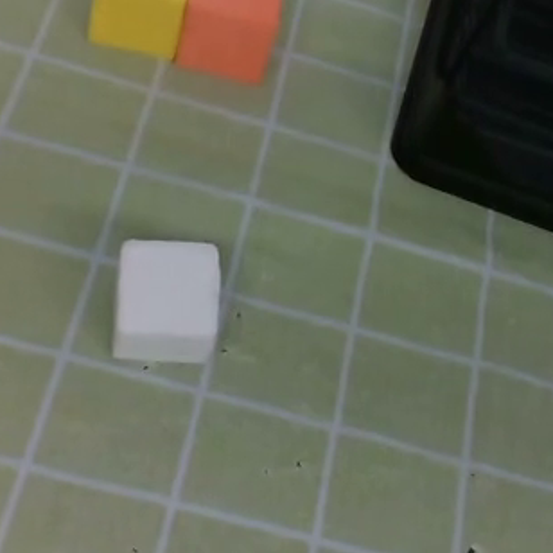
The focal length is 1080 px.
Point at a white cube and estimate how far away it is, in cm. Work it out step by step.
Position in the image: (169, 279)
Edges: (164, 361), (171, 242)
Apparent size = sqrt((171 - 164)^2 + (361 - 242)^2) = 119 px
Real size ≈ 4.3 cm
Depth = focal length * real size / apparent size = 1080 * 4.3 / 119 = 39.0 cm
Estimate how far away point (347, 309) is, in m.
0.43
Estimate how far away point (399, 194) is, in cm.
46.7
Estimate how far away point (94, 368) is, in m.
0.39
